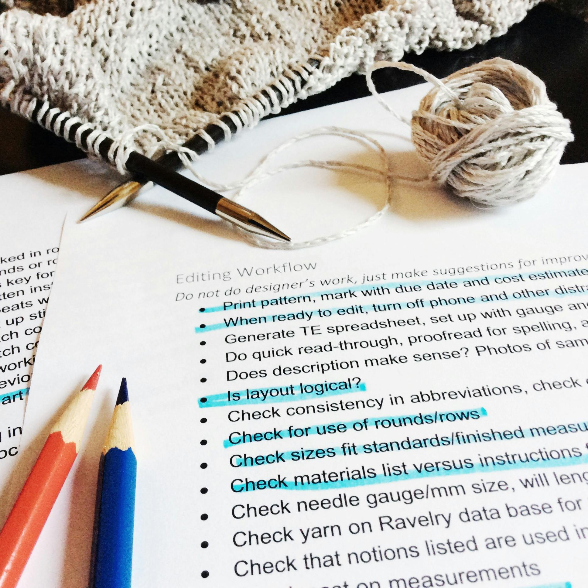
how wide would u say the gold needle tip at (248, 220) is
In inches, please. around 0.2 inches
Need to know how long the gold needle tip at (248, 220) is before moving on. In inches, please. around 0.9 inches
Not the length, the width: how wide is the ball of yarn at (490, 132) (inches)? around 1.7 inches
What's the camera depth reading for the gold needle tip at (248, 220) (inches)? around 8.0 inches
